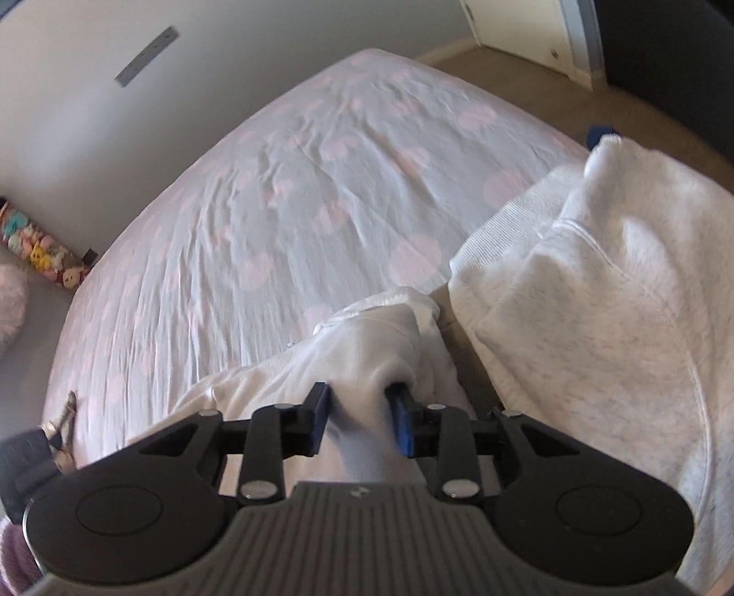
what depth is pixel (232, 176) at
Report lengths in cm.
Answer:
Pixel (232, 176) sits about 78.3 cm away.
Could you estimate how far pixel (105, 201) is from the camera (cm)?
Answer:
It's about 168.0 cm away.
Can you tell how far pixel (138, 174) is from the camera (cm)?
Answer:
I'd say 164.9 cm.
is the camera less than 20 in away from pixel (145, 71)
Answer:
No.
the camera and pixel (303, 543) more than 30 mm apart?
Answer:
Yes.
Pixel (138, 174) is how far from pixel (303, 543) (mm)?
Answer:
2263 mm
